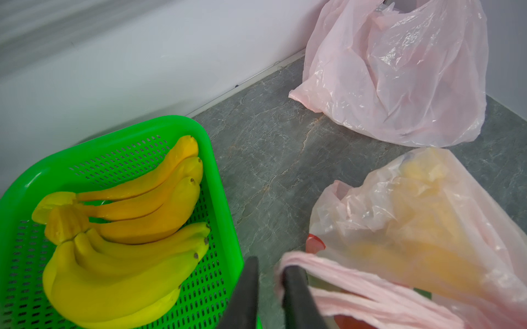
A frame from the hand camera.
Report fingertip-to-pink plastic bag at x=394, y=69 range.
40.4 centimeters
Is the green basket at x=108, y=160 right of the gripper or left of it?
left
The green basket: how far in front of the fingers, along the direction the hand points?
17.8 centimeters
